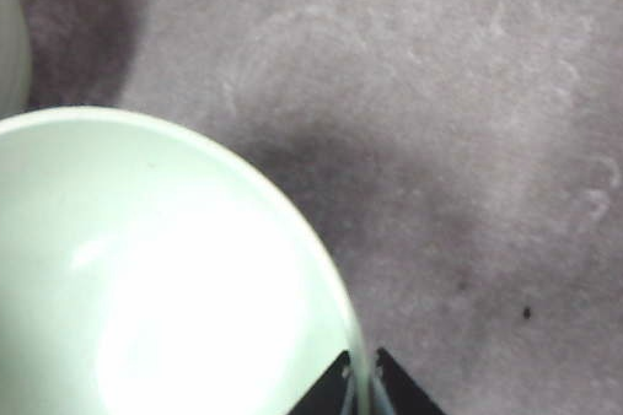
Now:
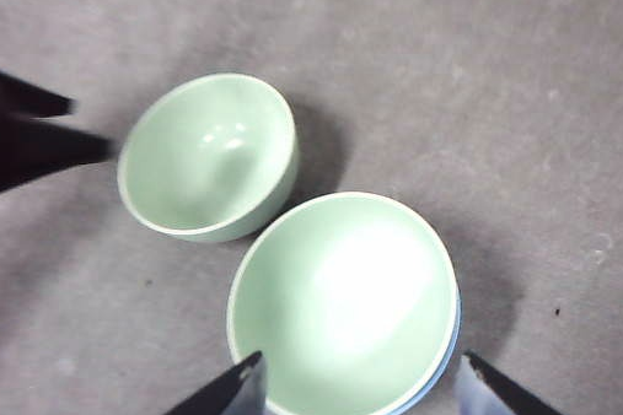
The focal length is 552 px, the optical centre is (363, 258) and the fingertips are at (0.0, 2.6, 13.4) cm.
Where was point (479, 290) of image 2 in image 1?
[389, 279]
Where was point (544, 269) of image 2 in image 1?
[502, 233]
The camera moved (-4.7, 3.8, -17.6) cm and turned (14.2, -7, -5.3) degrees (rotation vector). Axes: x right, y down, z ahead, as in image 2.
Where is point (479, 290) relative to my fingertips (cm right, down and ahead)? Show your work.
In image 1: (389, 279)
Lens distortion: small
With the camera's turn undone = (389, 279) rotated by (-14.2, 7, 5.3) degrees = (451, 427)
Disparity in y = 427 − 290 = 137 px
Pixels from centre = 427 − 258 = 169 px
Depth = (focal length × move down − pixels from centre × move ahead) / disparity = (552 × 3.8 − 169 × (-17.6)) / 137 = (2097.6 − (-2974.4)) / 137 = 5072 / 137 = 37.0 cm
Right of the camera = (x − centre x) × depth / focal length = (479 − 363) × 37.0 / 552 = 7.8 cm
Down from the camera = (y − centre y) × depth / focal length = (290 − 258) × 37.0 / 552 = 2.1 cm
Offset = (right, down, depth) − fingertips = (7.8, 2.1, 37.0) − (0.0, 2.6, 13.4) = (7.8, -0.5, 23.6) cm
If I closed now, would that point be between the fingertips? no
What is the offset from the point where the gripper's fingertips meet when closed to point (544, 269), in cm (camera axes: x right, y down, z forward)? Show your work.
In image 1: (502, 233)
Lens distortion: small
With the camera's turn undone = (502, 233) rotated by (-14.2, 7, 5.3) degrees = (576, 390)
Disparity in y = 390 − 269 = 121 px
Pixels from centre = 390 − 258 = 132 px
Depth = (focal length × move down − pixels from centre × move ahead) / disparity = (552 × 3.8 − 132 × (-17.6)) / 121 = (2097.6 − (-2323.2)) / 121 = 4420.8 / 121 = 36.5 cm
Right of the camera = (x − centre x) × depth / focal length = (544 − 363) × 36.5 / 552 = 12.0 cm
Down from the camera = (y − centre y) × depth / focal length = (269 − 258) × 36.5 / 552 = 0.7 cm
Offset = (right, down, depth) − fingertips = (12.0, 0.7, 36.5) − (0.0, 2.6, 13.4) = (12.0, -1.9, 23.1) cm
If I closed now, would that point be between the fingertips? no
